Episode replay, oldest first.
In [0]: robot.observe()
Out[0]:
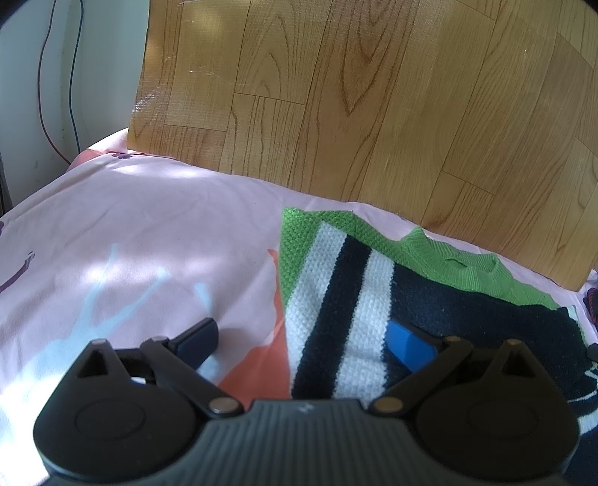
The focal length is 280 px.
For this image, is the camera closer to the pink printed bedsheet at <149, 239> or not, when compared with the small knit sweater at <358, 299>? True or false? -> false
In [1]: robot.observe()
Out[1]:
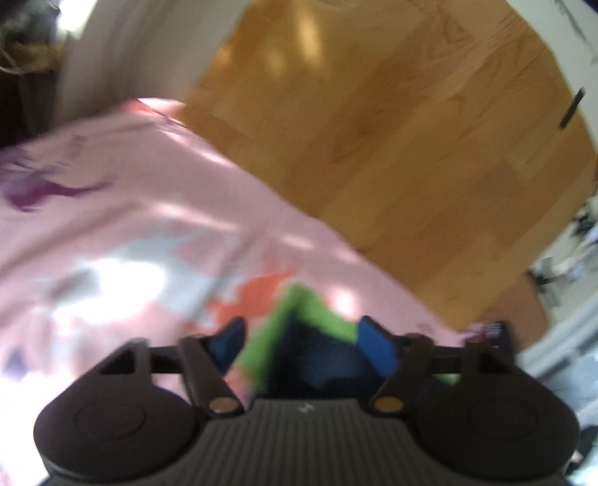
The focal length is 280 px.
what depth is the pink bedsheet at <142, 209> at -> 24.5 cm
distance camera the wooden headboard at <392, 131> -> 41.0 cm
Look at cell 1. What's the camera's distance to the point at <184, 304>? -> 21.5 cm
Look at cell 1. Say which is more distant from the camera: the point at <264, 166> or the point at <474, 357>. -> the point at <264, 166>
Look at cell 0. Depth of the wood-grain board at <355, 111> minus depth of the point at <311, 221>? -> 8.9 cm
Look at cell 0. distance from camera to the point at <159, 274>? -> 17.3 cm
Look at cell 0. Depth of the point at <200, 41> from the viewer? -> 24.2 cm
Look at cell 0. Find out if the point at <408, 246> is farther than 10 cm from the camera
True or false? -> true
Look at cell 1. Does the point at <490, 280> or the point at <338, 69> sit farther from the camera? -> the point at <490, 280>
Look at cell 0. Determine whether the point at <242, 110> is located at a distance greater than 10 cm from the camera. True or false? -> true
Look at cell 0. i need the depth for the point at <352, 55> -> 24.1 cm
